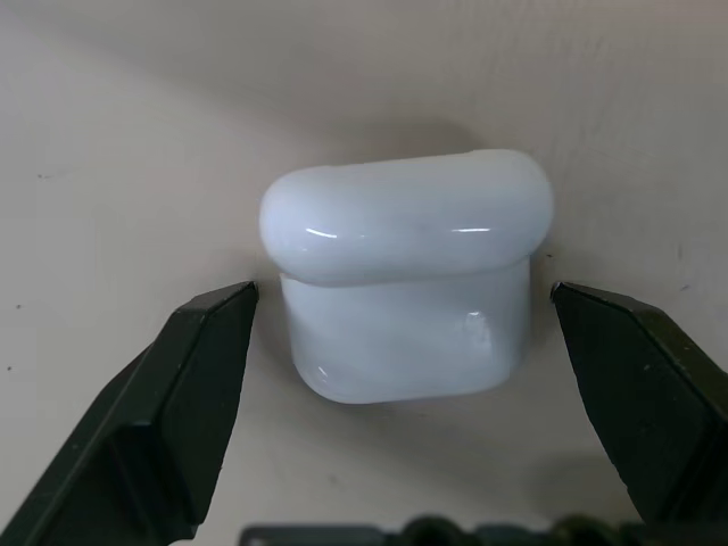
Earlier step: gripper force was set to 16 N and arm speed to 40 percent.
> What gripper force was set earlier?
16 N
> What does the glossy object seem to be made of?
It seems to be made of smooth, shiny plastic.
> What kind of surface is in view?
A plain, pale, slightly marked surface
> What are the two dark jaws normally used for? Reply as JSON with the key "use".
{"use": "gripping and holding objects"}
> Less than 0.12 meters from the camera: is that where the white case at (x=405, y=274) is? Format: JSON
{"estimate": true}
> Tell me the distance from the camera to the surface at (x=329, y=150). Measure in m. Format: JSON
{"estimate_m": 0.094}
